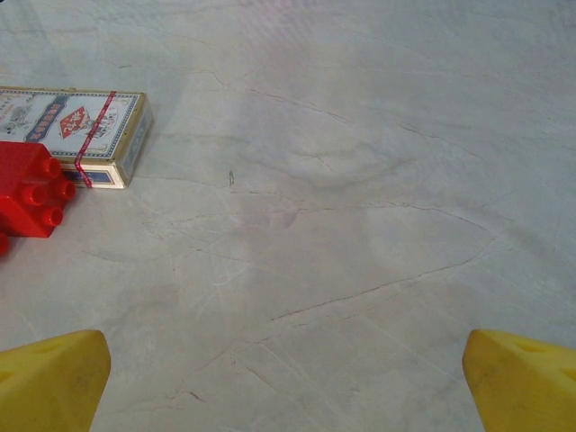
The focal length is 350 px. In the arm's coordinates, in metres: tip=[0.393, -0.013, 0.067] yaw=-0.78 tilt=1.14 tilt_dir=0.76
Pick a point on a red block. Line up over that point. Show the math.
Red block: at (31, 193)
Going straight down, the gripper lands at: (278, 394)
Error right in the picture: about -0.106 m
Error up in the picture: about 0.071 m
Picture right, in the arm's axes = (cos(yaw), sin(yaw)) = (cos(-0.78), sin(-0.78)) = (0.711, -0.703)
Picture up, in the arm's axes = (-sin(yaw), cos(yaw)) = (0.703, 0.711)
Move = error right * picture right + error up * picture up = -0.106 * (0.711, -0.703) + 0.071 * (0.703, 0.711) = (-0.025, 0.125) m
Goal = tip + move = (0.393, -0.013) + (-0.025, 0.125) = (0.368, 0.112) m
Length of the move = sqrt((-0.025)^2 + 0.125^2) = 0.127 m
Lined up to begin with (within 0.02 m)? 0.127 >= 0.02, so no
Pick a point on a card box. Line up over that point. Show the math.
Card box: at (76, 134)
Going straight down, the gripper lands at: (278, 394)
Error right in the picture: about -0.105 m
Error up in the picture: about 0.117 m
Picture right, in the arm's axes = (cos(yaw), sin(yaw)) = (cos(-0.78), sin(-0.78)) = (0.711, -0.703)
Picture up, in the arm's axes = (-sin(yaw), cos(yaw)) = (0.703, 0.711)
Move = error right * picture right + error up * picture up = -0.105 * (0.711, -0.703) + 0.117 * (0.703, 0.711) = (0.008, 0.157) m
Goal = tip + move = (0.393, -0.013) + (0.008, 0.157) = (0.401, 0.144) m
Length of the move = sqrt(0.008^2 + 0.157^2) = 0.157 m
Lined up to begin with (within 0.02 m)? 0.157 >= 0.02, so no
